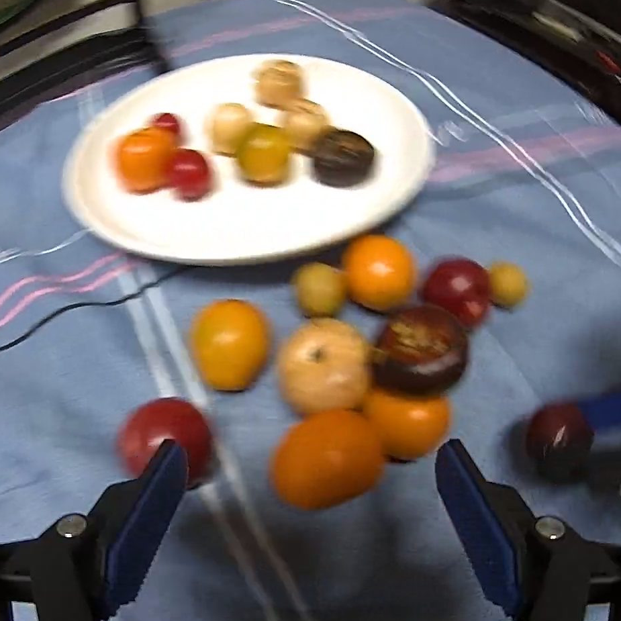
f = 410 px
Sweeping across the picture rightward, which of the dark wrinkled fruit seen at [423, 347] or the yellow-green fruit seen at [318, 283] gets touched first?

The yellow-green fruit.

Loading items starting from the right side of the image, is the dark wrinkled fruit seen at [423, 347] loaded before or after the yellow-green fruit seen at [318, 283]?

Before.

